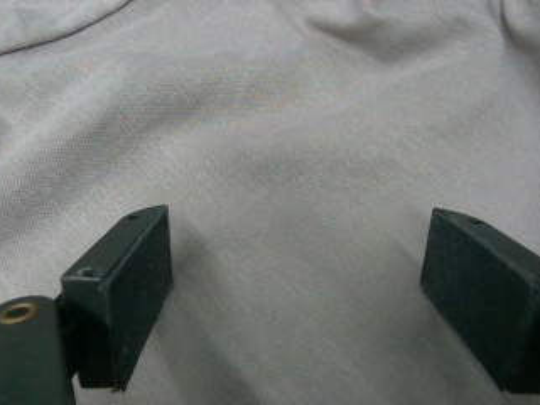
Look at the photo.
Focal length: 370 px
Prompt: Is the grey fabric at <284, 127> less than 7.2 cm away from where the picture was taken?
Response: no

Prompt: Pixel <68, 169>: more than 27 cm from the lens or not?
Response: no

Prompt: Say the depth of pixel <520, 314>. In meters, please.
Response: Estimated at 0.066 m.

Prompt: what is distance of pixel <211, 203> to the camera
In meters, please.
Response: 0.109 m or so.

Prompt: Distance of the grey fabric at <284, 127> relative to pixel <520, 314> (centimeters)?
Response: It's about 8.9 cm.

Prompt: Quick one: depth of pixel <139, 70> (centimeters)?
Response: 13.6 cm from the camera.

